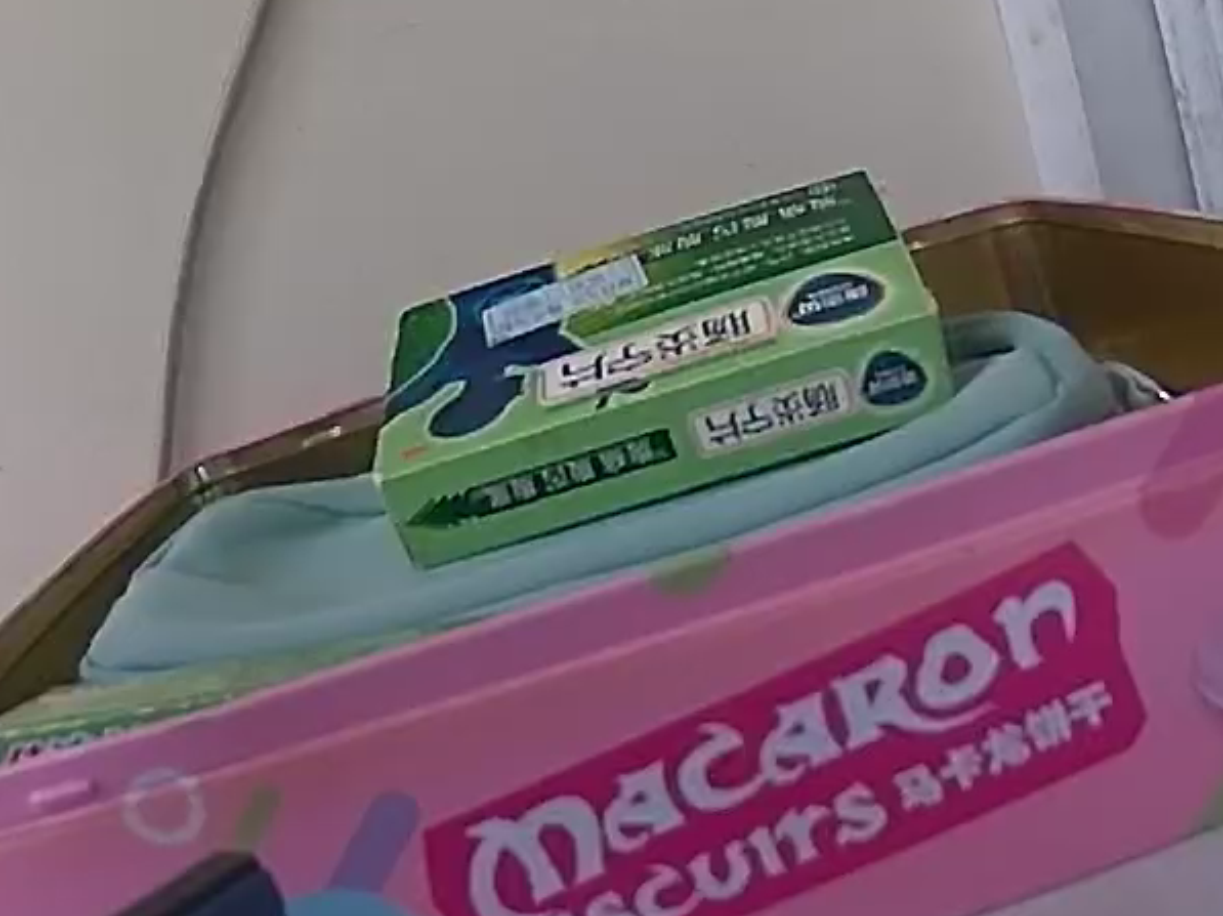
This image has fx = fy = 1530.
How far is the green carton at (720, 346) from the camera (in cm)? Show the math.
True size: about 11.8 cm
Opposite edges: (378, 447), (922, 287)
Size in pixels = sqrt((922 - 378)^2 + (447 - 287)^2) = 567 px
Distance from the camera = focal length * true size / size in pixels = 1530 * 11.8 / 567 = 31.8 cm
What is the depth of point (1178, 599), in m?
0.220
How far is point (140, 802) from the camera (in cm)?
20.2
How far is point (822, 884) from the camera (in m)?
0.222
